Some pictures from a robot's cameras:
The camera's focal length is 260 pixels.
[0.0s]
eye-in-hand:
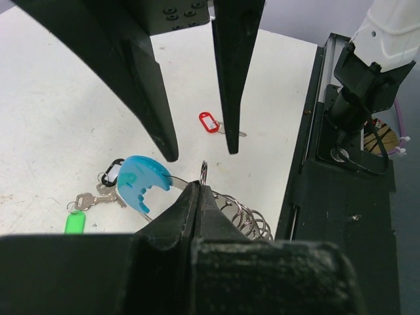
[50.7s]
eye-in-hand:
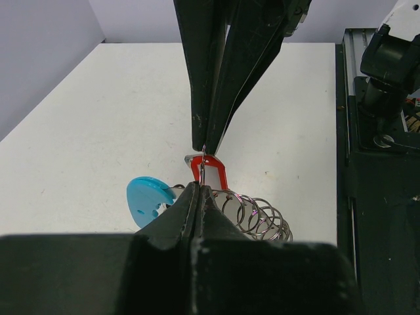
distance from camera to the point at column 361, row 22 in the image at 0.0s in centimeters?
59.2 centimetres from the camera.
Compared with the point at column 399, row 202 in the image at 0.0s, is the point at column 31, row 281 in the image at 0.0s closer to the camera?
yes
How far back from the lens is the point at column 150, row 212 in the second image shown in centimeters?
The depth is 20.0 centimetres.
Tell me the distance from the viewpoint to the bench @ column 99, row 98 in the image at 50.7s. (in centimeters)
The depth is 63.3 centimetres.
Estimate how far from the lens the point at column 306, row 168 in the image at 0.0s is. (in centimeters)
Looks like 40.6 centimetres.
